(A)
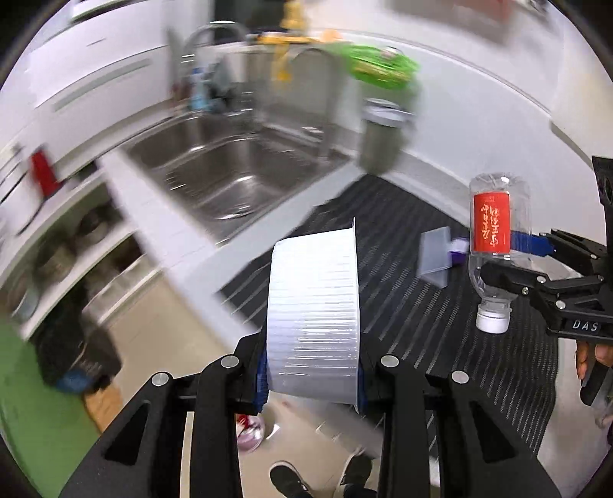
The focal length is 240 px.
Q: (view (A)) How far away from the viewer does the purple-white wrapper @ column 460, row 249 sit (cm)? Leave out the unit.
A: 34.9
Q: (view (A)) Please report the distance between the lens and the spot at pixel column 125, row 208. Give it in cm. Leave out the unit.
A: 39.4
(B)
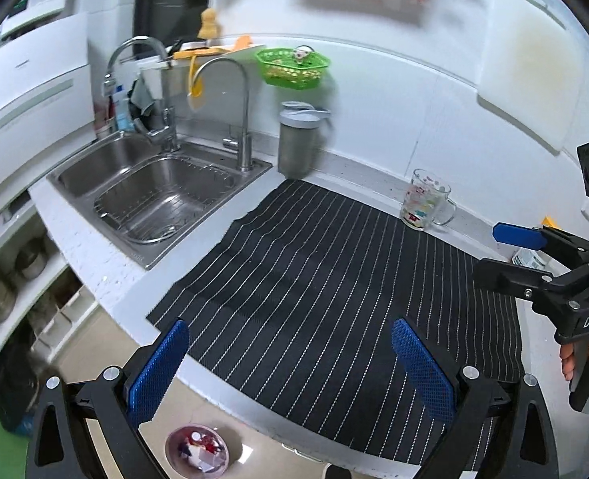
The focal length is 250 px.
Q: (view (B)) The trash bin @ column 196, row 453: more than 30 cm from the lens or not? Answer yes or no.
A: Yes
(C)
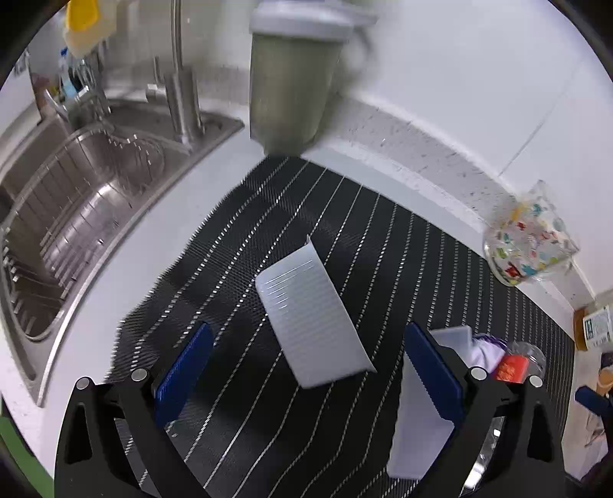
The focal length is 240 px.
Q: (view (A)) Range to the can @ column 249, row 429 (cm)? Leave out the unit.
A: 69.8
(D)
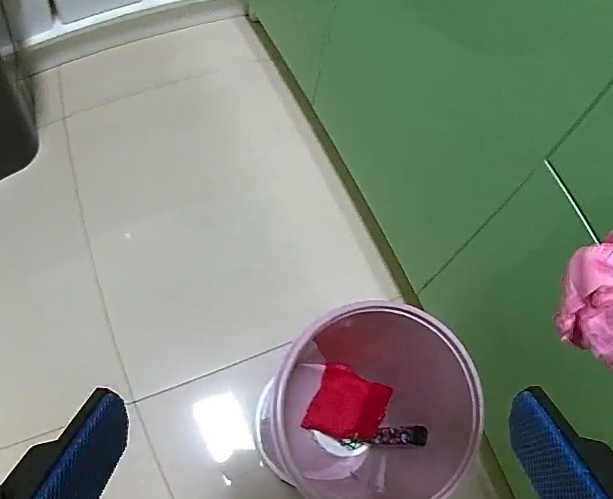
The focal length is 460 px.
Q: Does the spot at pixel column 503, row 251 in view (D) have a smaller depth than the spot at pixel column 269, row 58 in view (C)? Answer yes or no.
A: No
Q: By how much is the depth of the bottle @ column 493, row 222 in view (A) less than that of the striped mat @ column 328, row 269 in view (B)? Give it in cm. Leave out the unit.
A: 24.0
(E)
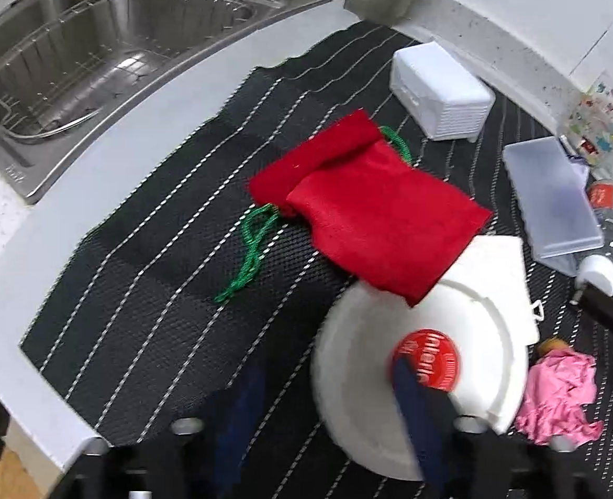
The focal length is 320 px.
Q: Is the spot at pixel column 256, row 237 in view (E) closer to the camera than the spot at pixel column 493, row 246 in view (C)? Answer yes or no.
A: Yes
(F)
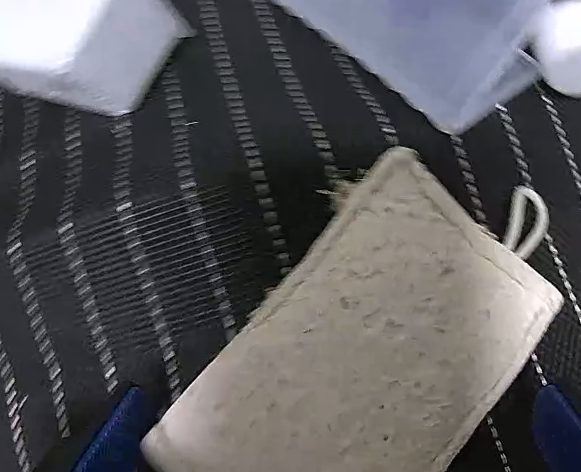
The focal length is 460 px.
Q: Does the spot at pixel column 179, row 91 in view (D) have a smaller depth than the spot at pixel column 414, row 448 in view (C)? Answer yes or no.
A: No
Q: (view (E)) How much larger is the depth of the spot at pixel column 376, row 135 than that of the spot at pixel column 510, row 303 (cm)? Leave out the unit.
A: 2.7
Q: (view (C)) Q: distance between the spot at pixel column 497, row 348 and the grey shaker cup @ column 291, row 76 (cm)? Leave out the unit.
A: 27.7
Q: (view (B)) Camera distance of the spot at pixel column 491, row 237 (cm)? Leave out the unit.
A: 46.7
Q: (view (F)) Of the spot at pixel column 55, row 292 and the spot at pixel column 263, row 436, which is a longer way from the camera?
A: spot at pixel column 55, row 292
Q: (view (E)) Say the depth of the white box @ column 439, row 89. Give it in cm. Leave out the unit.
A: 17.8
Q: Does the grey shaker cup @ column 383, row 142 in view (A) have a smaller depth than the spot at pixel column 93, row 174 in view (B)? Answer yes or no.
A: Yes
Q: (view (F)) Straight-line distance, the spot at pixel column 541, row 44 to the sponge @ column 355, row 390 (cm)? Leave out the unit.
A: 11.0
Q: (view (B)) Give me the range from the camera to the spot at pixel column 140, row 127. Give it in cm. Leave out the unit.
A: 54.1
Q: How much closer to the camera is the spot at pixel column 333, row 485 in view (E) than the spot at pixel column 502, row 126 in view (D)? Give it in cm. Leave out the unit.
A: 30.1
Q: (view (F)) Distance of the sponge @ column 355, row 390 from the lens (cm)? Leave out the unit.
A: 9.9
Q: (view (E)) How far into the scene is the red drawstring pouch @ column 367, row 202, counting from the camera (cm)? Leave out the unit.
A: 13.8
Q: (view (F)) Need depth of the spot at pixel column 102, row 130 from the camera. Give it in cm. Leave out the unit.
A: 15.5
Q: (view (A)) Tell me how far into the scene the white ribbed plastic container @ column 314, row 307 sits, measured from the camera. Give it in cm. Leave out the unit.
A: 9.0
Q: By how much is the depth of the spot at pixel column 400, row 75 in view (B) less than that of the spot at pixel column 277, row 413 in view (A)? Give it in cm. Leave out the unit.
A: 45.8
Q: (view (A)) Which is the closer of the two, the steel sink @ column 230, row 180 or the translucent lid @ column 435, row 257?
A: translucent lid
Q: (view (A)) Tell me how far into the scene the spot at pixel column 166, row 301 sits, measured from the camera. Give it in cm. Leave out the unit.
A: 113.2
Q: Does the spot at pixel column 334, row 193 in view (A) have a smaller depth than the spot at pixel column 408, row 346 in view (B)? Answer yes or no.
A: No
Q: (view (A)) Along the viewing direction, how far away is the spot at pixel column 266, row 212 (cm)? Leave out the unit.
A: 40.3
